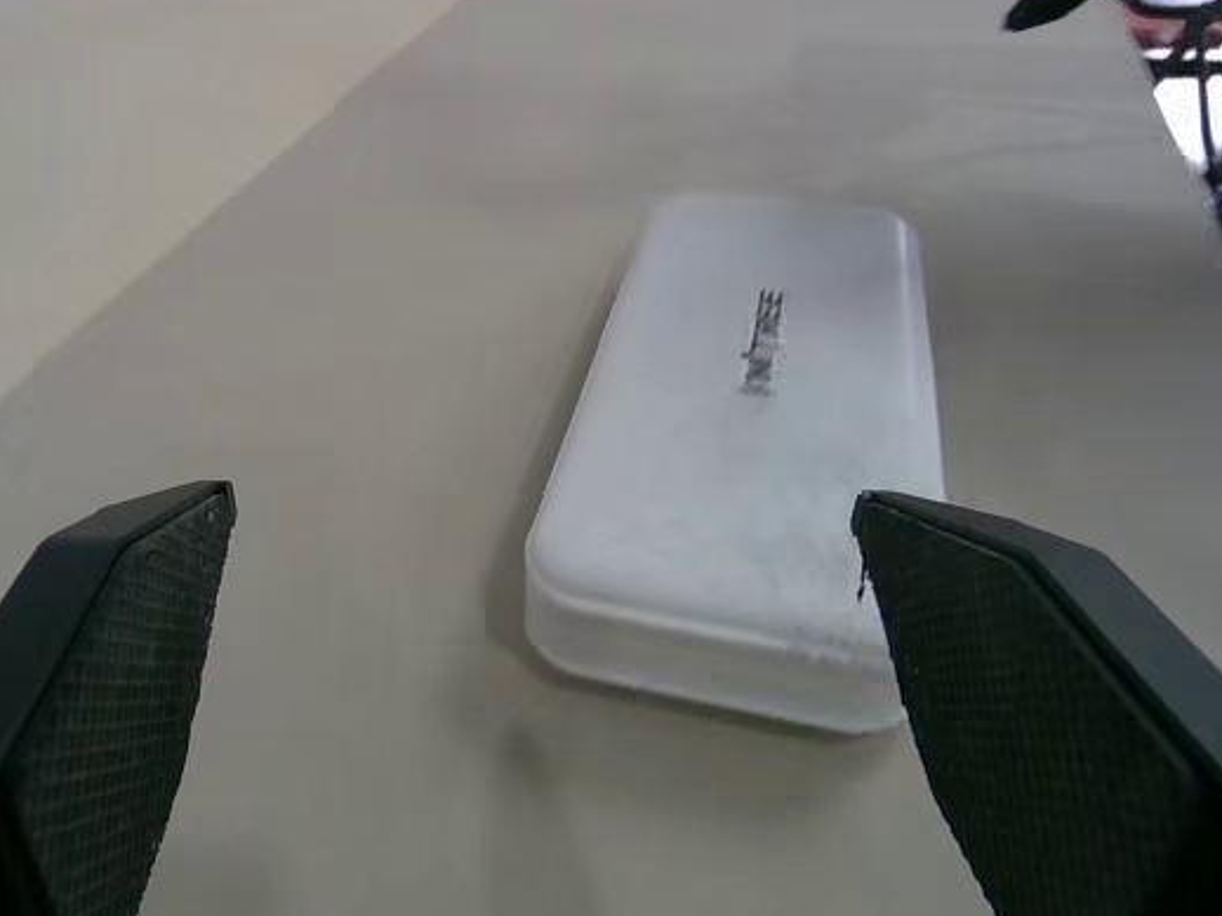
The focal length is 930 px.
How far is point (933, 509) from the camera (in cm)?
9.1
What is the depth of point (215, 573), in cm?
9.9
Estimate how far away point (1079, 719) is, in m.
0.066
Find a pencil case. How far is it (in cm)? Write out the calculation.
Location: (745, 458)
Endpoints: (573, 418), (943, 487)
Apparent size = sqrt((943 - 573)^2 + (487 - 418)^2) = 376 px
Physical size: about 8.4 cm
Distance = focal length * physical size / apparent size = 930 * 8.4 / 376 = 20.8 cm
